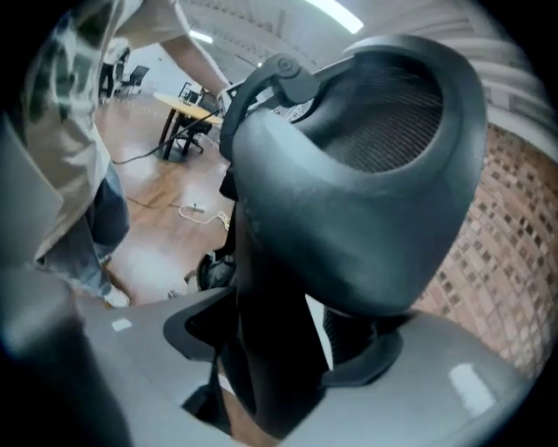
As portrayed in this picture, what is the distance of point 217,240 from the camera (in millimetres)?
1209

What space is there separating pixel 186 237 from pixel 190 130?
5.551 ft

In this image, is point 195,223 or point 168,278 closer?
point 168,278

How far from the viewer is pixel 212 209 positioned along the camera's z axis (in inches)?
56.36

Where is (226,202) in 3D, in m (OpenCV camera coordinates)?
(-0.754, -0.305, 1.710)

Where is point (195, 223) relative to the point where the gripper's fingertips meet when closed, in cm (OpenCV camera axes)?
(-82.9, -6.6, 104.6)

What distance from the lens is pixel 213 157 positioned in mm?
2349

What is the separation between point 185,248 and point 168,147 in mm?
1424

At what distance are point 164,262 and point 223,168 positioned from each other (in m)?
2.10

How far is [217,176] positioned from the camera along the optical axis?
1.99m

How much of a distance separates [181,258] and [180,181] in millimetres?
1050

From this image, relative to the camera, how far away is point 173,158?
57.29 inches

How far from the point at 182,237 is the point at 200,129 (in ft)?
5.98

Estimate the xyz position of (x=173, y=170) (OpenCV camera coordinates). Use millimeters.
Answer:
(-1393, -692, 1341)

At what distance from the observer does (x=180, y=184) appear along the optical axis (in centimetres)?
130.0

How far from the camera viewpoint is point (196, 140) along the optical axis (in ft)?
6.59

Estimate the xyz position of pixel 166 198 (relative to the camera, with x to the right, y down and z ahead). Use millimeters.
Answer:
(-1152, -258, 1055)

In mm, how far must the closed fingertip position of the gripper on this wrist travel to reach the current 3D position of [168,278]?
997

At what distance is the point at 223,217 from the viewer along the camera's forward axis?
4.855 feet

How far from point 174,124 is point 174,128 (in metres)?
0.06

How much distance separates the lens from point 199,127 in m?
1.56
